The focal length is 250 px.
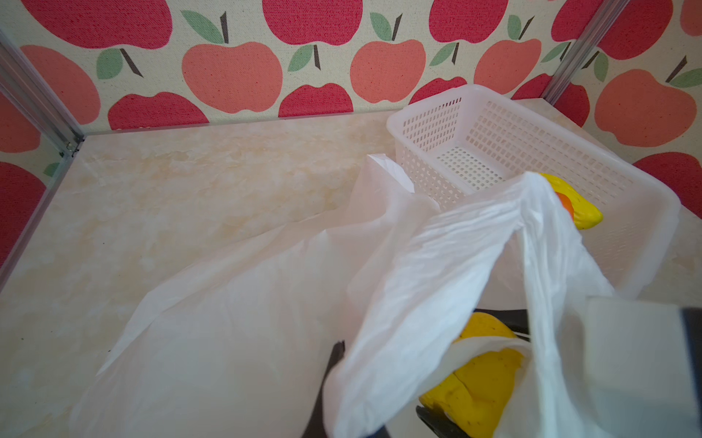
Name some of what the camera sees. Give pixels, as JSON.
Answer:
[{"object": "yellow fruit", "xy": [483, 379]}]

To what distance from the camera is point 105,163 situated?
1.438ft

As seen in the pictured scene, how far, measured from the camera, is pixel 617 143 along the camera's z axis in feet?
2.04

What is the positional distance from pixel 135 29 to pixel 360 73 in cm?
42.2

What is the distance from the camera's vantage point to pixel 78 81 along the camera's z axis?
1.463 feet

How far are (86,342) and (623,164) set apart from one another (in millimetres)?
739

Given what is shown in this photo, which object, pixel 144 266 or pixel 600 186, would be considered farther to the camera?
pixel 600 186

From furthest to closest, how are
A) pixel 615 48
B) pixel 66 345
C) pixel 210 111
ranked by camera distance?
pixel 615 48 → pixel 210 111 → pixel 66 345

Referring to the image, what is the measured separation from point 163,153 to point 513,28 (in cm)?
82.0

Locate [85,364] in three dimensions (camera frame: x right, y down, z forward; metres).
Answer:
(-0.280, 0.152, 0.265)

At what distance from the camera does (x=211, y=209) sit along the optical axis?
0.40 meters

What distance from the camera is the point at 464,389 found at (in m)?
0.13

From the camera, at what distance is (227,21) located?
0.44 m

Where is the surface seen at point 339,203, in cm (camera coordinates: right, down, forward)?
(-1.0, -1.7, 42.4)

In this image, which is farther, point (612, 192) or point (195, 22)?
point (195, 22)

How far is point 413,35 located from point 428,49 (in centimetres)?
5.1

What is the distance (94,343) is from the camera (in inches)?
10.91

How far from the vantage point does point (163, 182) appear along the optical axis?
16.67 inches
